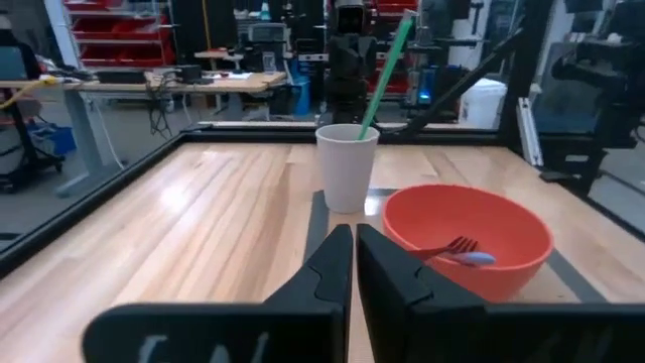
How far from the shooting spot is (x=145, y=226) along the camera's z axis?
43.0 centimetres

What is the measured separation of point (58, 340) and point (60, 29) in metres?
5.773

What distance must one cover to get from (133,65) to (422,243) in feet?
17.167

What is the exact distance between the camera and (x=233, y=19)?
4354mm

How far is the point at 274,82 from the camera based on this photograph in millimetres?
2104

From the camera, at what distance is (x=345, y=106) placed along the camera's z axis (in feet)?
2.295

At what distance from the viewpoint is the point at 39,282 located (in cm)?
33.2

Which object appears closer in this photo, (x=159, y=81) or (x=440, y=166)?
(x=440, y=166)

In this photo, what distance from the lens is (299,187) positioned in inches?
21.25

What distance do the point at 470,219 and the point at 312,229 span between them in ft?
0.625

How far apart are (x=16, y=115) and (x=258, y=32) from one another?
198.1 centimetres

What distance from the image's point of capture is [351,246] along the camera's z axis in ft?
0.285

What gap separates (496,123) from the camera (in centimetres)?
76.1

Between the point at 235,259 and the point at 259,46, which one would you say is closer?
the point at 235,259

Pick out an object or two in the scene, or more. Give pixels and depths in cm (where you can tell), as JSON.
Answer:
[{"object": "pale blue handle", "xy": [465, 257], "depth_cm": 26.2}, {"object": "green straw", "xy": [389, 67]}]

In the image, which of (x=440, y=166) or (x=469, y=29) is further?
(x=469, y=29)

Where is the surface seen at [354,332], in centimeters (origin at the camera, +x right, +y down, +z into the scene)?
(2.5, 12.7, 28.0)

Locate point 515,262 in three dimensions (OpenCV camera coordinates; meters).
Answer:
(0.184, 0.075, 0.313)
